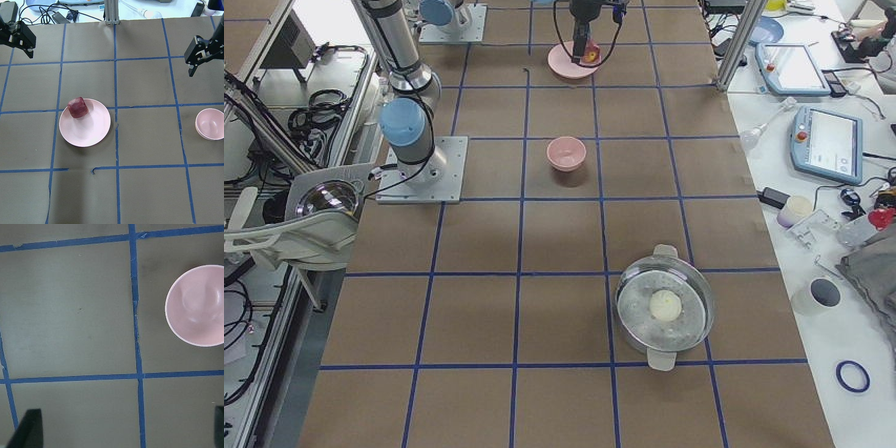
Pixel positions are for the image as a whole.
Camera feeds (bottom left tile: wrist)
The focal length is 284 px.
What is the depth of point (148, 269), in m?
0.45
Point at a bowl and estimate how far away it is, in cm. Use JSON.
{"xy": [207, 305], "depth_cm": 44.7}
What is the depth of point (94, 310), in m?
0.47
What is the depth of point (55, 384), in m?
0.52
